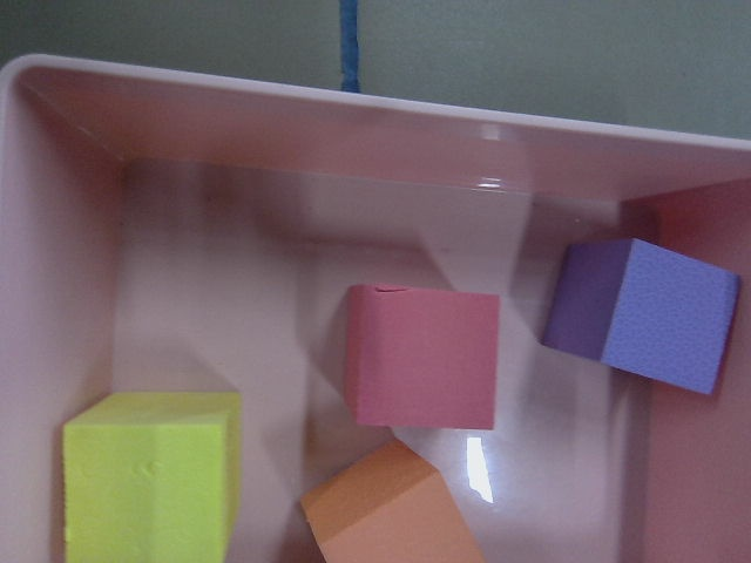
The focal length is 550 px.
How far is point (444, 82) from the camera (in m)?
0.305
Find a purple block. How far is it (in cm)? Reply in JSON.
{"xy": [645, 310], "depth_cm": 25.8}
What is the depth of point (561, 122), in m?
0.209
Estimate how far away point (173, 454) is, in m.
0.228
